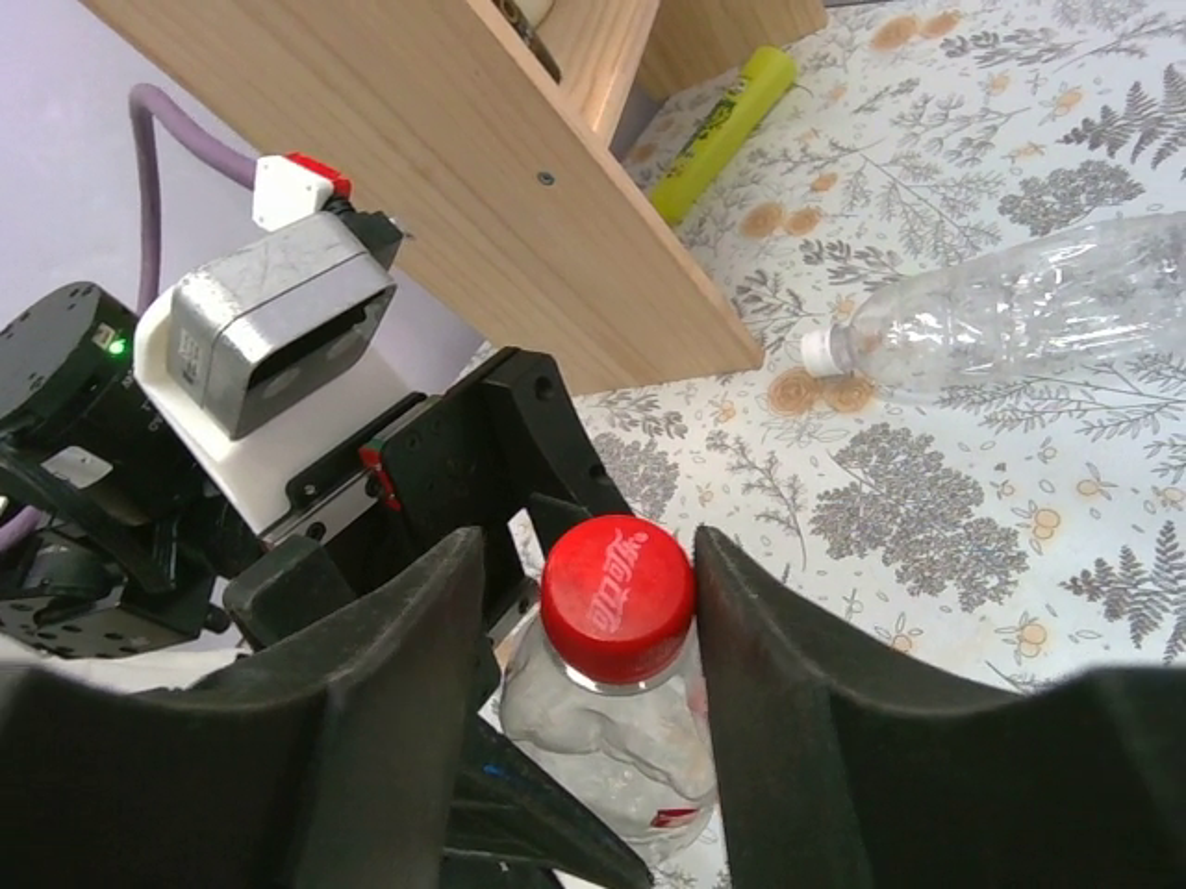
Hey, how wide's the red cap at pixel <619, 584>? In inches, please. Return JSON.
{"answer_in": 1.1}

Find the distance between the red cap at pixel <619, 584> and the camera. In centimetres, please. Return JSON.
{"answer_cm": 13.4}

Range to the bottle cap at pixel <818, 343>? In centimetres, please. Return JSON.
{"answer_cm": 45.2}

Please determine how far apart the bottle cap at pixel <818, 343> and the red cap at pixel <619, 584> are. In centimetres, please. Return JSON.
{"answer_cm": 35.7}

